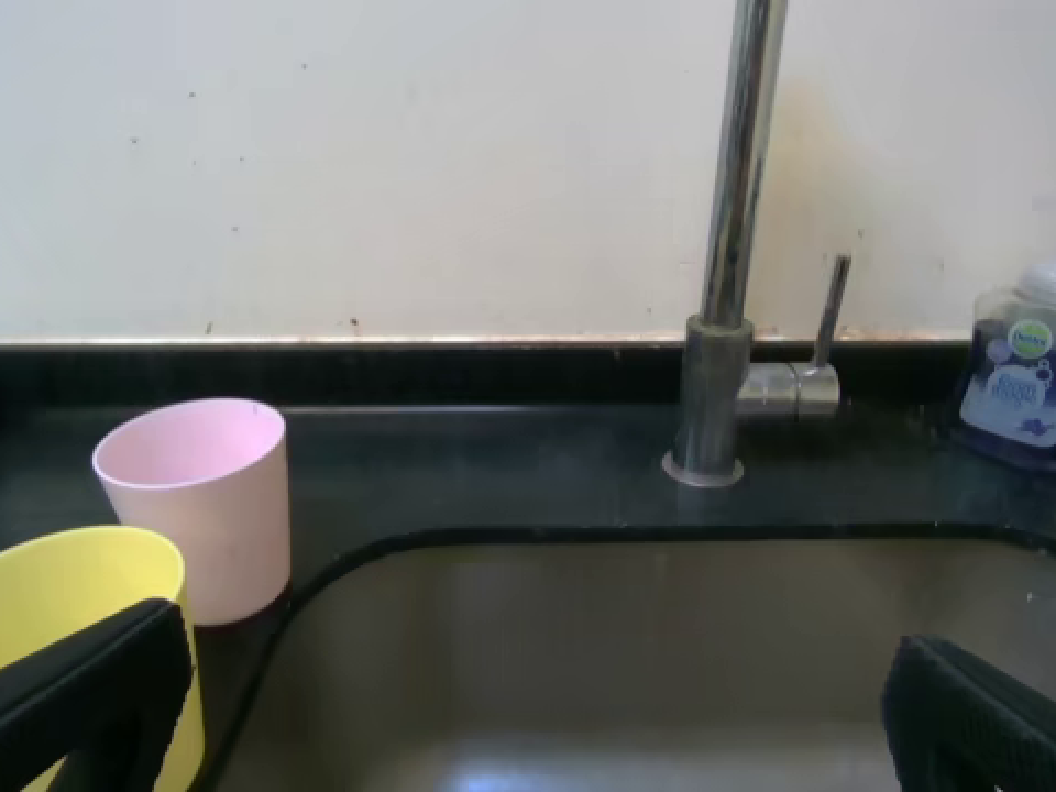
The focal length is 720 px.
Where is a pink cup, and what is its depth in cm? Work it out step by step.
Location: (190, 463)
Edge pixels: (187, 404), (197, 622)
Size in the image = √((197 - 187)² + (622 - 404)²) = 218 px
True size ≈ 9.6 cm
Depth = focal length · true size / size in the image = 720 · 9.6 / 218 = 31.7 cm
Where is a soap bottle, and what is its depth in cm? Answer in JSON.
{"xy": [1050, 333], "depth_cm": 41.9}
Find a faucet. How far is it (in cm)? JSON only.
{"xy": [731, 388], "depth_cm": 40.2}
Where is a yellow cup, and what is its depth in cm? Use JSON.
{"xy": [67, 579], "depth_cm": 25.0}
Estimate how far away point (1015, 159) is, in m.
0.469
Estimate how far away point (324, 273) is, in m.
0.478
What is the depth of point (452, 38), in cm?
42.2
